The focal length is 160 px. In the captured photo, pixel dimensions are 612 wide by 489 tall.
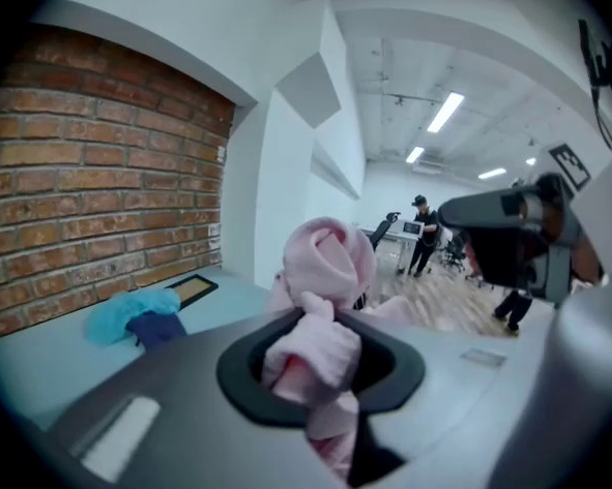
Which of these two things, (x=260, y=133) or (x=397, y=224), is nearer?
(x=260, y=133)

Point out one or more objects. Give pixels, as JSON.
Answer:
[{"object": "pink cloth", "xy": [328, 260]}]

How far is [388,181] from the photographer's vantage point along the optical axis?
4373 millimetres

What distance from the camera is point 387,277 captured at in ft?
8.16

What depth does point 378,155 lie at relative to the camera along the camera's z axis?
13.827 feet

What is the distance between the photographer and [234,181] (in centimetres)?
54.1

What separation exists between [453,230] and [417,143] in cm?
485.9

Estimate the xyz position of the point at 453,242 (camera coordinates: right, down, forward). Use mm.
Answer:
(3688, 15, 3037)

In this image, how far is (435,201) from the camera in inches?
156.04

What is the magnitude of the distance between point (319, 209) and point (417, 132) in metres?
3.43

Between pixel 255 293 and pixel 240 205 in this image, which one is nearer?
pixel 255 293

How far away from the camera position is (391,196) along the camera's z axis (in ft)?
14.51

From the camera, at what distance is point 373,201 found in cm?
464.6

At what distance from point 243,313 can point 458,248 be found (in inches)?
179.03

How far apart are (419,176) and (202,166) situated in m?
5.65

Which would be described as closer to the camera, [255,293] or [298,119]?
[255,293]

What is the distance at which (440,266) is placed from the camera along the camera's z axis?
3185 mm

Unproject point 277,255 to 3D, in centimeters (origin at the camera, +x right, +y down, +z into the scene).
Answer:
(-13.2, 5.2, 70.9)
